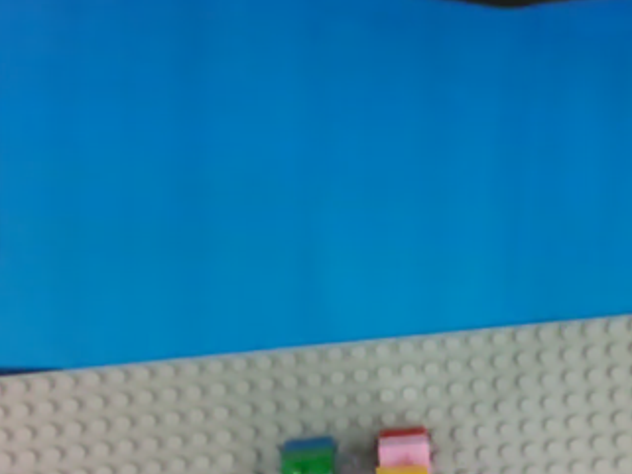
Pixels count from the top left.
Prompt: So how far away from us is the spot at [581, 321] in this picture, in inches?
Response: 11.6 inches

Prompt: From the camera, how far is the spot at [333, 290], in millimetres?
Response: 299 millimetres

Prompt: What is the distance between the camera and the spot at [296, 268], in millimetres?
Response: 299 millimetres

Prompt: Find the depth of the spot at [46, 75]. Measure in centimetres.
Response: 29.7 centimetres

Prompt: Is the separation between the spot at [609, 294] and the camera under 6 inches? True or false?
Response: False

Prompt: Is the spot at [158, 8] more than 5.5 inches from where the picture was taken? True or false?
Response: True

